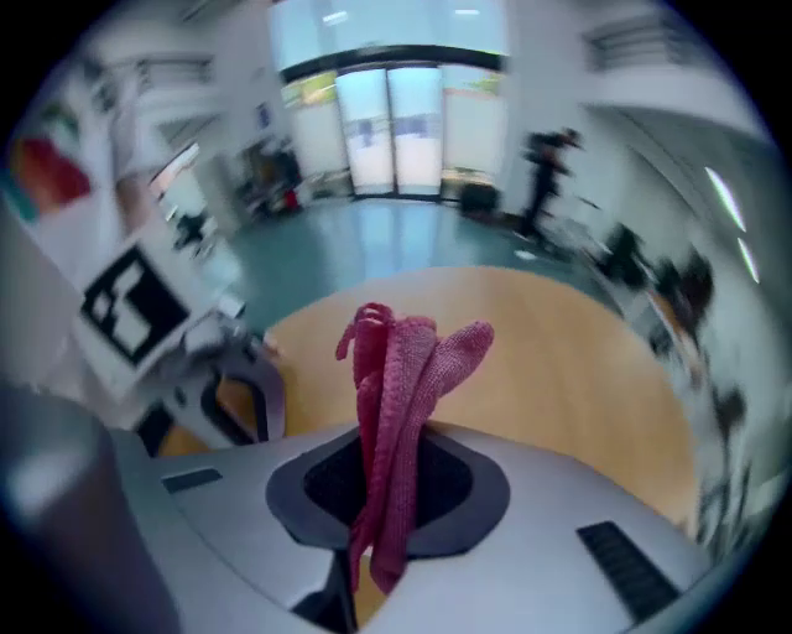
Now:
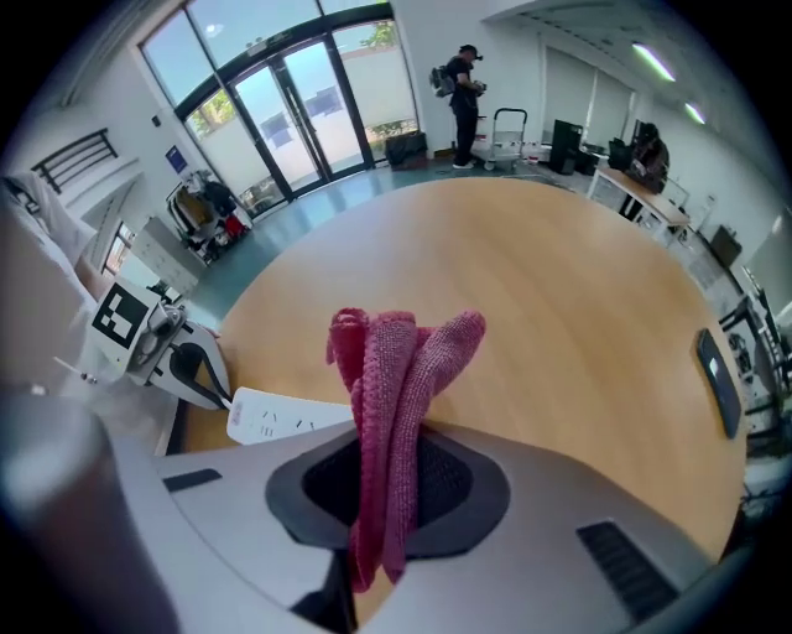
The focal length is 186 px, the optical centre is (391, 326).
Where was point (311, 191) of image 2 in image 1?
[376, 199]
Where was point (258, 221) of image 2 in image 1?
[316, 204]
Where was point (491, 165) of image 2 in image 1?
[552, 248]
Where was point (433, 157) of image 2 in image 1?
[500, 218]
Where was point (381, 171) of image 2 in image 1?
[448, 210]
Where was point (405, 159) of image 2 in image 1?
[473, 208]
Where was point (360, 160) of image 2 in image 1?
[432, 191]
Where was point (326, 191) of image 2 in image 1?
[389, 206]
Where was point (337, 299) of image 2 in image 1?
[474, 409]
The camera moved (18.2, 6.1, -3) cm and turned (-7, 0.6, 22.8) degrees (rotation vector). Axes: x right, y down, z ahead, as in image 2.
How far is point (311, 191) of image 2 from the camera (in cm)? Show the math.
Match in image 1: (376, 199)
Lens distortion: too large to triangulate
Estimated depth: about 278.8 cm
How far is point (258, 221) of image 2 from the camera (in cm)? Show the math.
Match in image 1: (316, 204)
Lens distortion: too large to triangulate
Estimated depth: about 286.3 cm
